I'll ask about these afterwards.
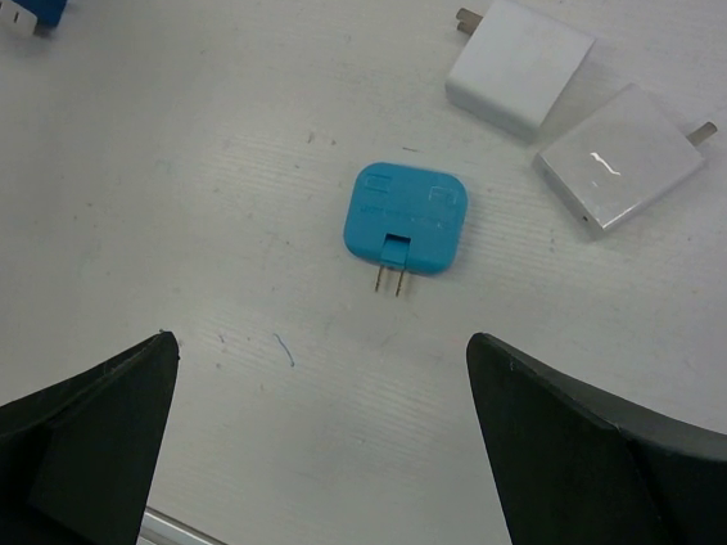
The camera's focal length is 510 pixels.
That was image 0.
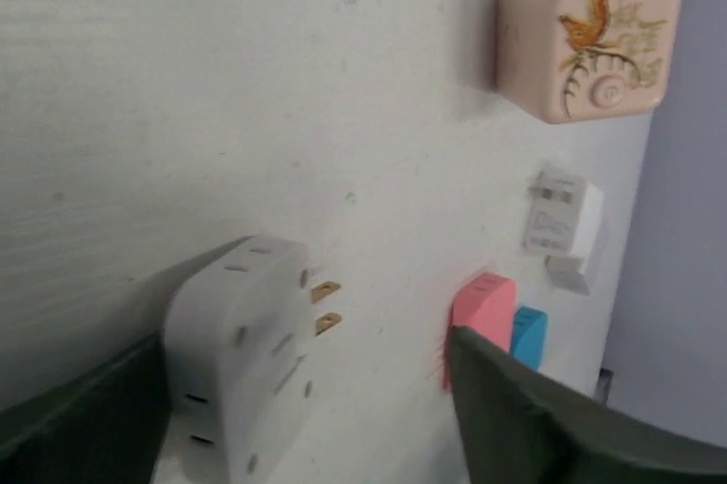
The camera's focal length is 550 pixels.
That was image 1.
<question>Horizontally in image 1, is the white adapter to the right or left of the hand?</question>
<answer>Left</answer>
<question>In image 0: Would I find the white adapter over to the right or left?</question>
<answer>Right</answer>
